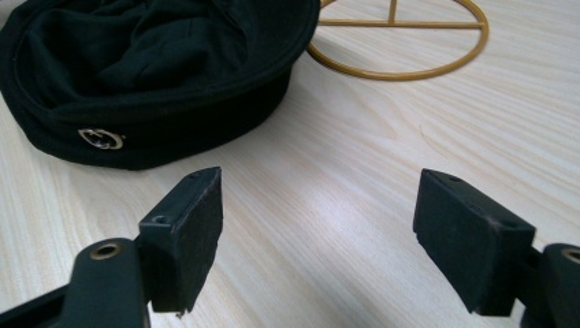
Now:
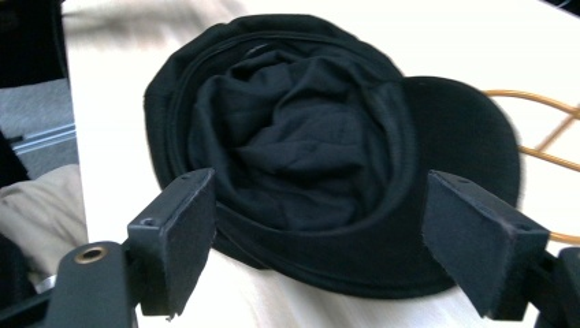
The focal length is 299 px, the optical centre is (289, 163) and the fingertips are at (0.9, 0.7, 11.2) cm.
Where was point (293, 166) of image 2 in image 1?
[145, 71]
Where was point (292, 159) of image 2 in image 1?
[143, 65]
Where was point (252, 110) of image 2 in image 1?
[106, 39]
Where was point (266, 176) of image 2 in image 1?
[128, 93]
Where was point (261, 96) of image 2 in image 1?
[111, 24]
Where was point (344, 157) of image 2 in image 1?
[190, 50]
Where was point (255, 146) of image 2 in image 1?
[111, 67]
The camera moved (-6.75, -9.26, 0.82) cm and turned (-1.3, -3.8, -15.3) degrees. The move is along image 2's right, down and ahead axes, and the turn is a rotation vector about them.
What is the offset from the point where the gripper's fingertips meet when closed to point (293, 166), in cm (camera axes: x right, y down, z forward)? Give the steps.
Same point in image 1: (145, 71)
Lens distortion: small
With the camera's turn undone = (145, 71) rotated by (1.3, 3.8, 15.3) degrees = (197, 34)
Parallax in y = 34 - 166 = -132 px
Pixels from centre = 34 - 163 = -129 px
Depth = (focal length * move down - pixels from centre * move ahead) / parallax = (299 * (-9.26) - (-129) * 0.82) / (-132) = (-2768.74 - (-105.78)) / (-132) = -2662.96 / (-132) = 20.2 cm
Right of the camera = (x - centre x) * depth / focal length = (293 - 289) * 20.2 / 299 = 0.3 cm
Down from the camera = (y - centre y) * depth / focal length = (166 - 163) * 20.2 / 299 = 0.2 cm
Offset = (right, down, depth) - fingertips = (0.3, 0.2, 20.2) - (0.9, 0.7, 11.2) = (-0.6, -0.5, 9.0) cm
Would closing now pinch that exact spot? no
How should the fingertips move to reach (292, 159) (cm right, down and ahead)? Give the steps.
Same point in image 1: (143, 65)
Lens distortion: small
With the camera's turn undone = (143, 65) rotated by (1.3, 3.8, 15.3) degrees = (196, 28)
Parallax in y = 28 - 159 = -131 px
Pixels from centre = 28 - 163 = -135 px
Depth = (focal length * move down - pixels from centre * move ahead) / parallax = (299 * (-9.26) - (-135) * 0.82) / (-131) = (-2768.74 - (-110.7)) / (-131) = -2658.04 / (-131) = 20.3 cm
Right of the camera = (x - centre x) * depth / focal length = (292 - 289) * 20.3 / 299 = 0.2 cm
Down from the camera = (y - centre y) * depth / focal length = (159 - 163) * 20.3 / 299 = -0.3 cm
Offset = (right, down, depth) - fingertips = (0.2, -0.3, 20.3) - (0.9, 0.7, 11.2) = (-0.7, -1.0, 9.1) cm
Would closing now pinch that exact spot? no
